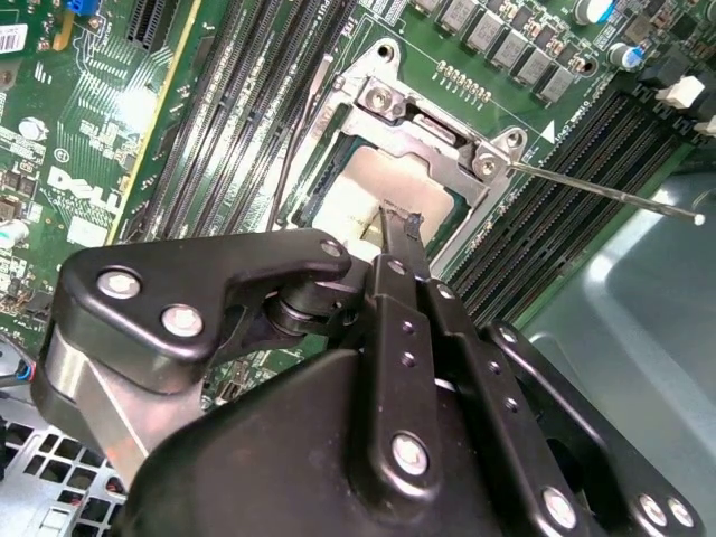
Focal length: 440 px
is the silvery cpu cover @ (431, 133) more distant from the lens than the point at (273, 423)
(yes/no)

yes

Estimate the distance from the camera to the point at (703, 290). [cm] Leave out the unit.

14.6

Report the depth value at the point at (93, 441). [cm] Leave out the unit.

7.6

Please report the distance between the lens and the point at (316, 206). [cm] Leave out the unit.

16.5

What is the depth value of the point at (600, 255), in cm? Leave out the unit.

18.6

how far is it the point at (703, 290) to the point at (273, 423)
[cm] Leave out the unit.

15.3

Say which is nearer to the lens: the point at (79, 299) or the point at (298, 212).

point at (79, 299)

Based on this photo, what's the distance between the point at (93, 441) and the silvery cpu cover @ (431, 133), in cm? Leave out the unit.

13.0

